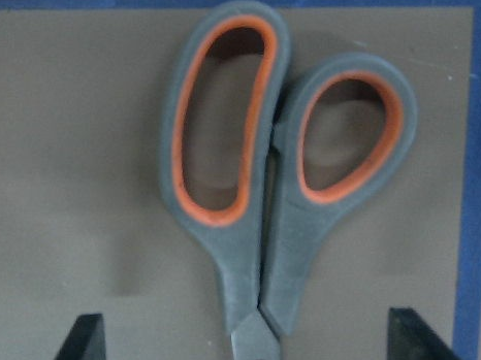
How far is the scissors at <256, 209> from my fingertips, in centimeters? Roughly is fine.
I estimate 4 centimeters.

